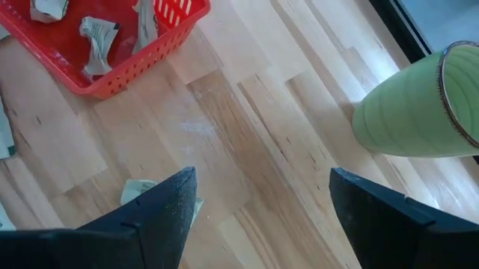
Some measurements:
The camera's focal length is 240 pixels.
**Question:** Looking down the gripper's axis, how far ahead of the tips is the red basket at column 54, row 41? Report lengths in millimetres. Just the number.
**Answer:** 110

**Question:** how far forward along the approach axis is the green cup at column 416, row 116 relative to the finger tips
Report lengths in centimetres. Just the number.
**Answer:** 8.4

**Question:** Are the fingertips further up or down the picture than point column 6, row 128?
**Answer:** down

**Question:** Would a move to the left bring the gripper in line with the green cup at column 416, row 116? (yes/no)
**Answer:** no

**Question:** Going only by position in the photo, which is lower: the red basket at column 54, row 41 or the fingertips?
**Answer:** the fingertips

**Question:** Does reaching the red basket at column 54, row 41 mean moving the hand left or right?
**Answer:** left

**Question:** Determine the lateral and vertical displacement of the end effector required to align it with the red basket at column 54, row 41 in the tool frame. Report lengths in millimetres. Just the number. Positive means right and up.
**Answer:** -161, 59

